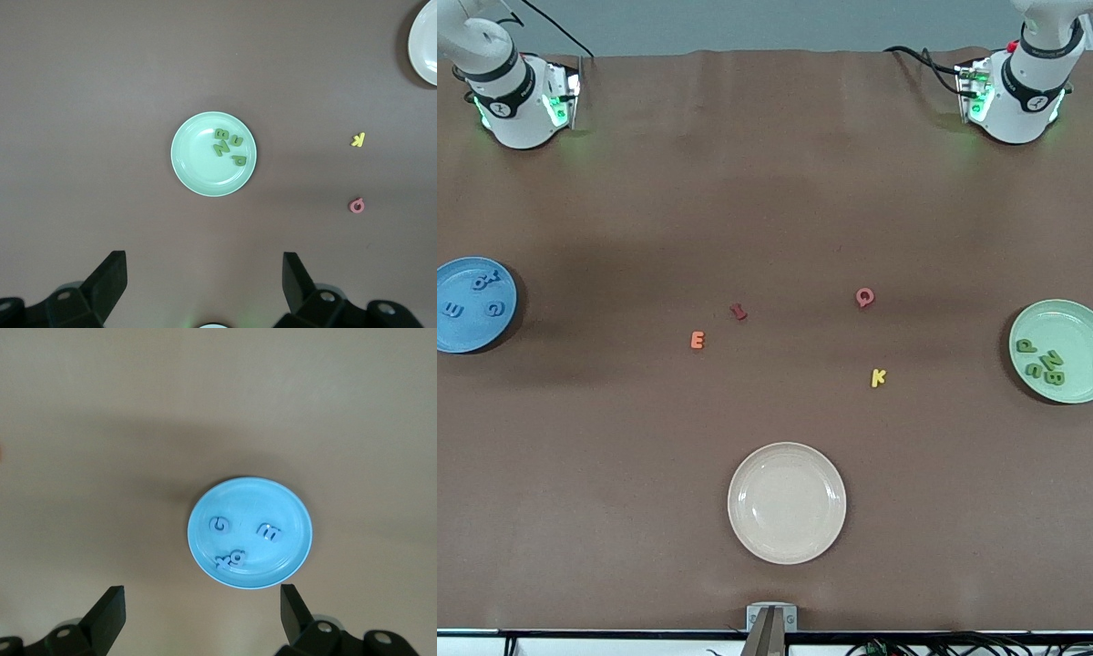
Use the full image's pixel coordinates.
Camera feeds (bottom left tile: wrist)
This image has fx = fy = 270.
Estimate the distance that separates the point at [225, 496] and the blue plate @ [286, 512]. Use centimeters. Format: JSON
=> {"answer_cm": 10.3}
is the point at [286, 533] closer than 62 centimeters to the camera
Format: JSON
=> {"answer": true}
the depth at the blue plate @ [286, 512] in centimeters? Format: JSON
=> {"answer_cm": 42.2}
From where this photo was taken, how far away is the point at [225, 496] in centimeters? Format: JSON
=> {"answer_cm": 42.1}
What's the z-distance of the point at [244, 356] from the camera in centimeters? Format: JSON
=> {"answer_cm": 36.3}
Camera-to-point at [178, 465] range in centimeters? Format: JSON
=> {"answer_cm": 42.0}
I need to know which is nearer the camera, the point at [136, 394] or the point at [385, 600]. Format: JSON
=> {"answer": "point at [136, 394]"}
Can you tell how far the point at [12, 422] is from the camera in centimeters? Format: JSON
=> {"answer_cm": 42.1}
